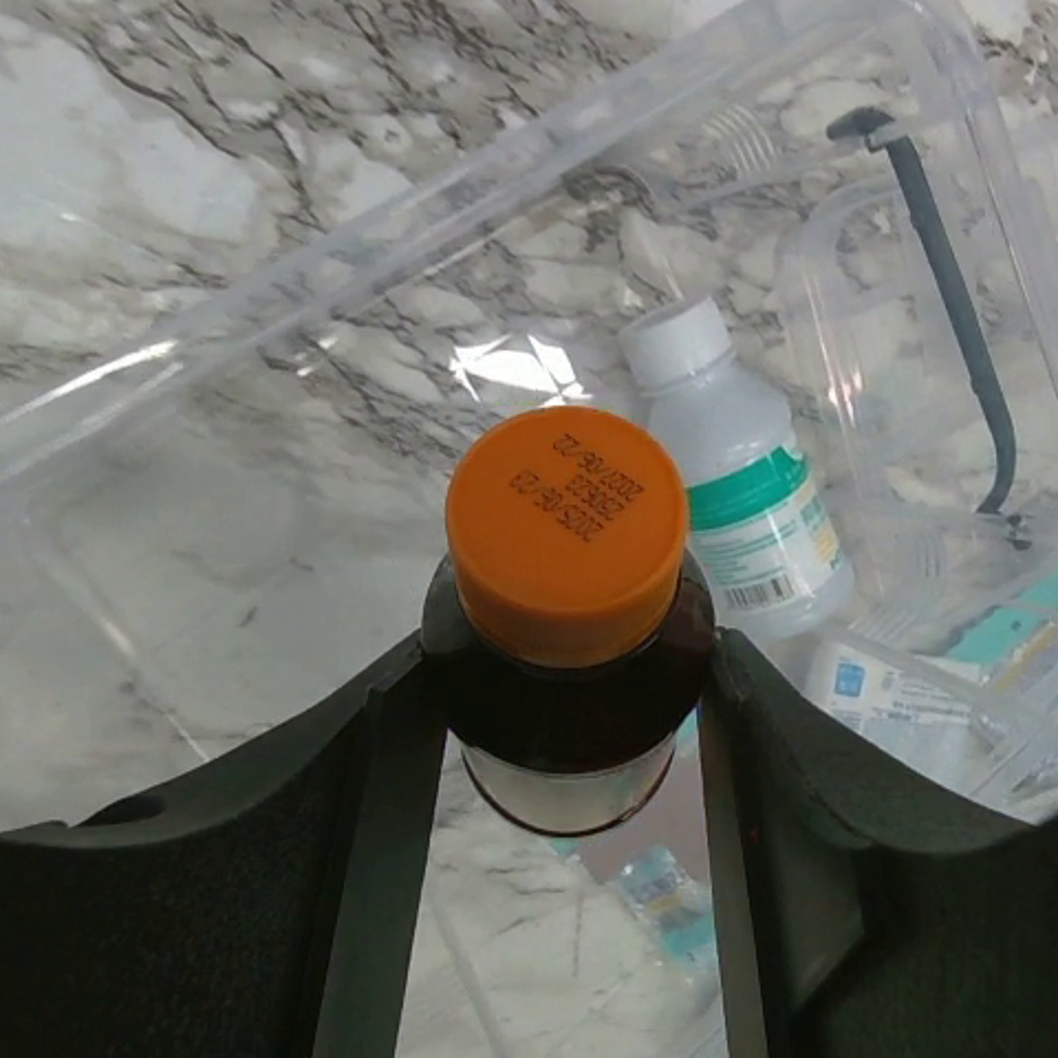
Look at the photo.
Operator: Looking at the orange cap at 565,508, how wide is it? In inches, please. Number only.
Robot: 1.1
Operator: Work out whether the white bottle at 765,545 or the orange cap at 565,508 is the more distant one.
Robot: white bottle
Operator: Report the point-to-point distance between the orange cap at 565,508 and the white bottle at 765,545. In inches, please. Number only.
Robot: 6.0
